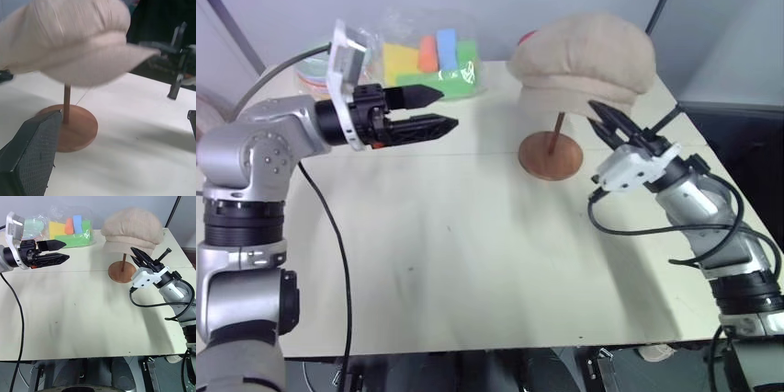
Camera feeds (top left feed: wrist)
Input: Quick one: depth of the cap at (66, 34) (m)? Leave out the unit.
Output: 0.202
Input: Quick one: depth of the spot at pixel (37, 29) (m)? Leave out the unit.
Output: 0.200
Input: Quick one: depth of the spot at pixel (42, 129) (m)? Leave out the unit.
Output: 0.076
Input: Quick one: depth of the spot at pixel (34, 52) (m)? Leave out the unit.
Output: 0.222
Input: Quick one: depth of the spot at pixel (4, 83) (m)? Leave out the unit.
Output: 0.521
Input: Quick one: depth of the spot at pixel (53, 113) (m)? Leave out the unit.
Output: 0.092
Input: Depth of the spot at pixel (126, 148) from the viewer (m)? Leave out the unit.
Output: 0.362
